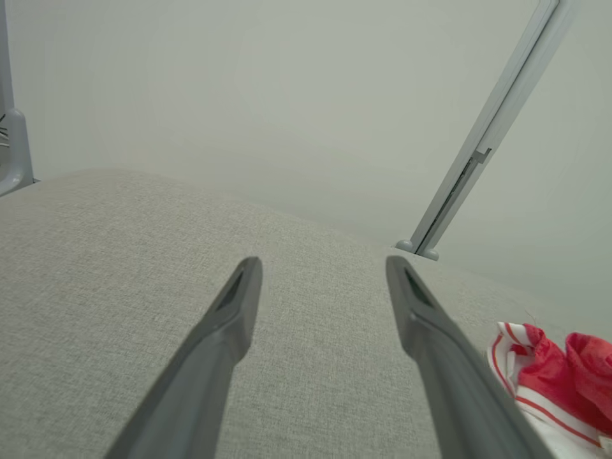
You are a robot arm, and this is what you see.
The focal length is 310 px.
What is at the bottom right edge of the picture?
It is a crumpled red and white piece of fabric.
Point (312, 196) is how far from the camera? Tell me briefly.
The camera sees point (312, 196) at a depth of 28.7 inches.
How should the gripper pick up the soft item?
Pinch a raised fold gently, then lift slowly.
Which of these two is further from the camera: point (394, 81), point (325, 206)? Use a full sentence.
Of point (394, 81) and point (325, 206), the more distant from the viewpoint is point (325, 206).
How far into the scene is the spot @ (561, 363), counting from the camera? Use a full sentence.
Seen from the camera, the spot @ (561, 363) lies at a depth of 8.4 inches.
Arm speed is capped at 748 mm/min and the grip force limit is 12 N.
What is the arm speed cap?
The arm speed cap is 748 mm/min.
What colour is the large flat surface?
The large flat surface is grey.
